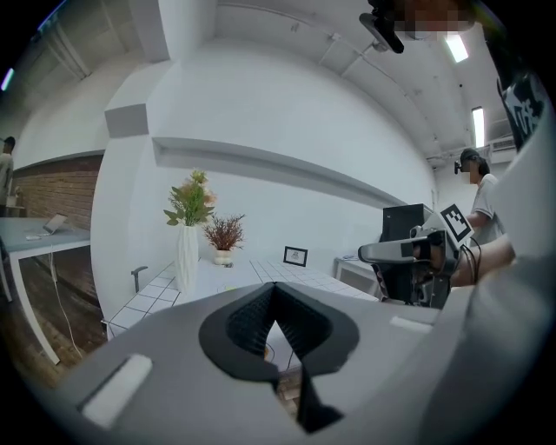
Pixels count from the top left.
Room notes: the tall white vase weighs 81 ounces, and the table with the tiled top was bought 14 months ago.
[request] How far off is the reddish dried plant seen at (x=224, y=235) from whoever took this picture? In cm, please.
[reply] Approx. 64.5cm.
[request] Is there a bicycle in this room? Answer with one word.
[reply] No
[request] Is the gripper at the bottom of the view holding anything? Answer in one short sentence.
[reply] No, the gripper doesn't appear to be holding anything.
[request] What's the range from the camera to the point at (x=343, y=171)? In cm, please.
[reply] Approx. 99.9cm.
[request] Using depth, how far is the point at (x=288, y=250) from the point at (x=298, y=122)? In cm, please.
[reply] Approx. 97.4cm.
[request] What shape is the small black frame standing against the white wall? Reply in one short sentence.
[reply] The small black frame is rectangular.
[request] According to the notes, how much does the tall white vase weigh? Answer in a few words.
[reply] 81 ounces
